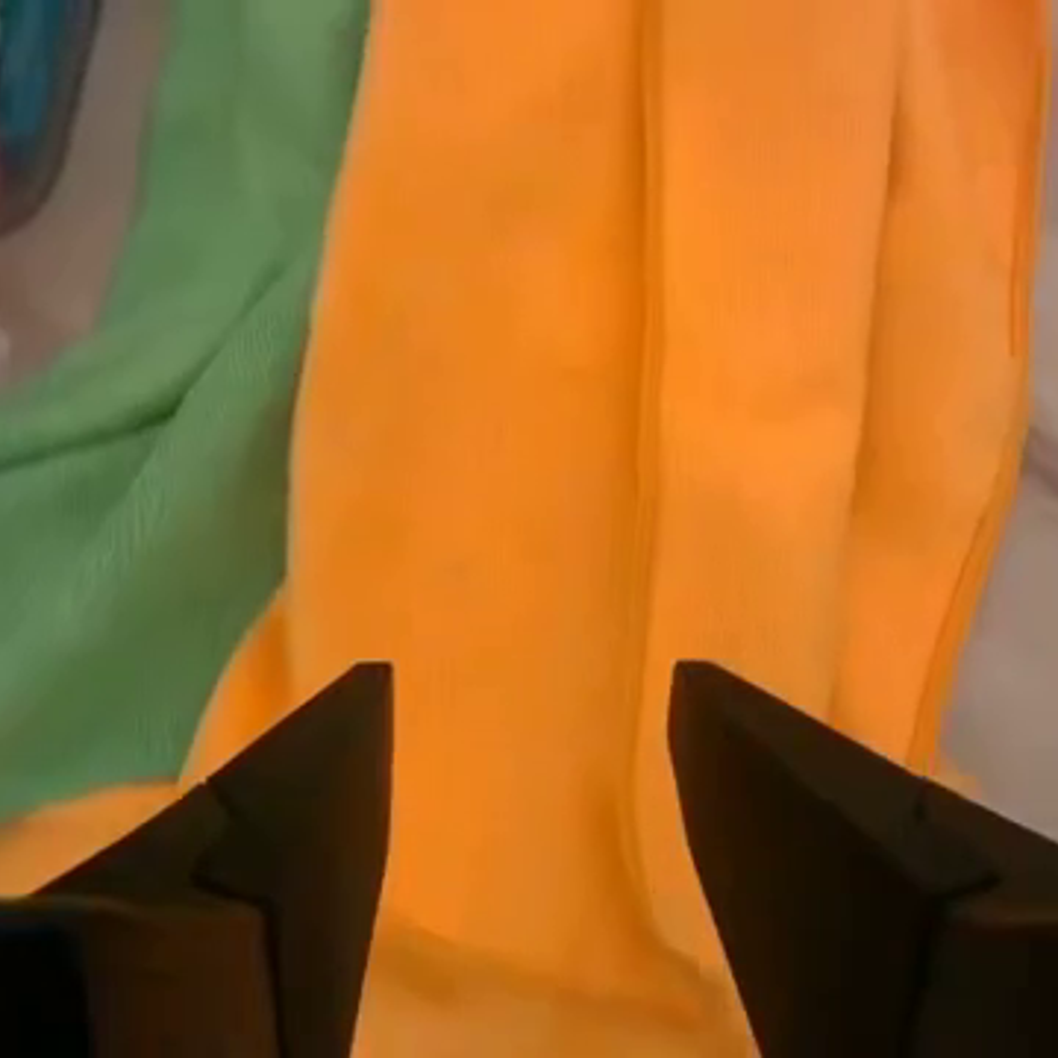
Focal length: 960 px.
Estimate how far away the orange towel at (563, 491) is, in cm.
22.8
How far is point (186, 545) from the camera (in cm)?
24.3
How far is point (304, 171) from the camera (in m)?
0.251
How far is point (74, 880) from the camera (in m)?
0.060
